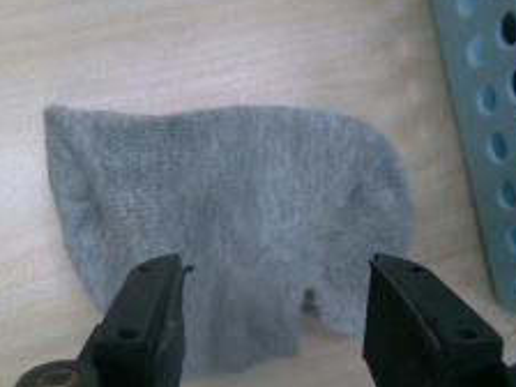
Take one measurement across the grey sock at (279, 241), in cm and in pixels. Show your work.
Real span ~ 11.6 cm
Opposite edges: (65, 241), (411, 241)
Apparent span = 411 - 65 = 346 px
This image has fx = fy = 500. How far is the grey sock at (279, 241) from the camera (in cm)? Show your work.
Distance = focal length * real span / apparent span = 500 * 11.6 / 346 = 16.8 cm
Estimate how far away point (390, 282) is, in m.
0.091
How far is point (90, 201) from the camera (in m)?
0.155
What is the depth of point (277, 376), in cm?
17.4
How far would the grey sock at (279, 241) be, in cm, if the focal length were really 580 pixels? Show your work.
Distance = focal length * real span / apparent span = 580 * 11.6 / 346 = 19.4 cm
